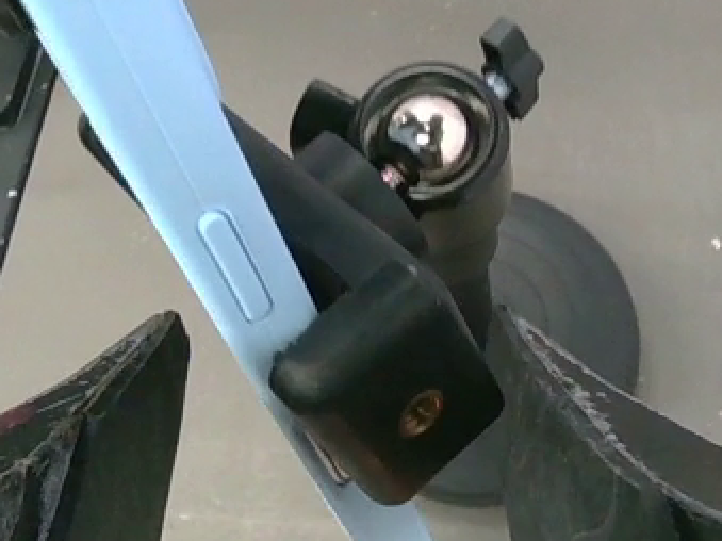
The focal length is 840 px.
The estimated depth of the ball joint at pixel x=427, y=128 from the camera is 14.0 cm.
The spot at x=228, y=186 is at a depth of 9.1 cm.
Measured in 3D, the distance from the phone at pixel x=84, y=54 to the ball joint at pixel x=427, y=128 is 7.4 cm.
Measured point to point, the clamp at pixel x=380, y=382 and the spot at x=137, y=254 are 25.5 cm apart.
Of the phone at pixel x=84, y=54 and the clamp at pixel x=380, y=382, the more remote from the camera is the clamp.
Measured from the camera, the farther of the spot at x=113, y=197 and the spot at x=591, y=488 is the spot at x=113, y=197.
Given the spot at x=627, y=465 and the spot at x=388, y=41, the farther one from the lens is the spot at x=388, y=41.
The nearer to the camera, of the spot at x=582, y=473 and the spot at x=137, y=254, is the spot at x=582, y=473.
